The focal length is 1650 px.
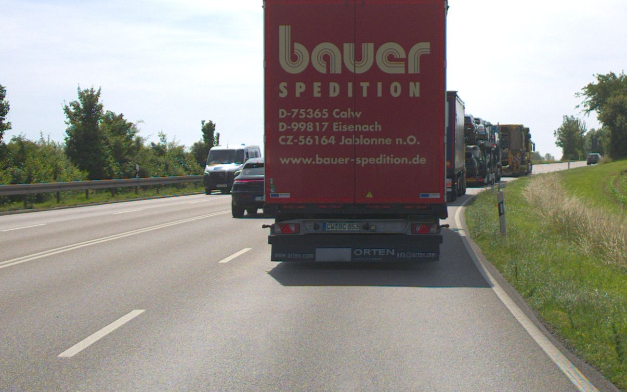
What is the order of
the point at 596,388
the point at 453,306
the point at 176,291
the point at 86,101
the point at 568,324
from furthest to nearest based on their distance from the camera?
1. the point at 86,101
2. the point at 176,291
3. the point at 453,306
4. the point at 568,324
5. the point at 596,388

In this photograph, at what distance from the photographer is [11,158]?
61178 mm

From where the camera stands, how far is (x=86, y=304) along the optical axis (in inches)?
691

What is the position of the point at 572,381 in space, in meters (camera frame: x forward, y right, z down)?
(11.52, 1.81, 1.29)

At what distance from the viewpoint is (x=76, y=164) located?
219 feet

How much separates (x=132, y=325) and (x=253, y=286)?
4890 mm

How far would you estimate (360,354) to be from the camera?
510 inches

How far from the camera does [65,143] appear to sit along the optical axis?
2709 inches

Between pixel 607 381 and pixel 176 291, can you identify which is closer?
pixel 607 381

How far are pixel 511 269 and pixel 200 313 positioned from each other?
769cm

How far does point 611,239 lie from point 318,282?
7959 mm

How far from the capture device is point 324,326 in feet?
50.0

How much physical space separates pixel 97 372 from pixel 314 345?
2.35m

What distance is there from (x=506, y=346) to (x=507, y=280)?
7.53m

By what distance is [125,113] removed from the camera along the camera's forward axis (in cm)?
8003

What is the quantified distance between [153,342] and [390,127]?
894cm

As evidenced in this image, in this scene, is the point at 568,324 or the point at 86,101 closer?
the point at 568,324

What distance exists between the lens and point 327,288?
1962 centimetres

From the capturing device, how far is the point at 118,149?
7514 centimetres

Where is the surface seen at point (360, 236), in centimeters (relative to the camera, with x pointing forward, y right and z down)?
(2544, 73, 62)

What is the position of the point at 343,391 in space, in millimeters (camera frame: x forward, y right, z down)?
(10887, 200, 1280)

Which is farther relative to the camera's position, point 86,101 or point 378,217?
point 86,101

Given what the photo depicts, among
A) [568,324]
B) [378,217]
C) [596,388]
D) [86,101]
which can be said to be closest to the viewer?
[596,388]
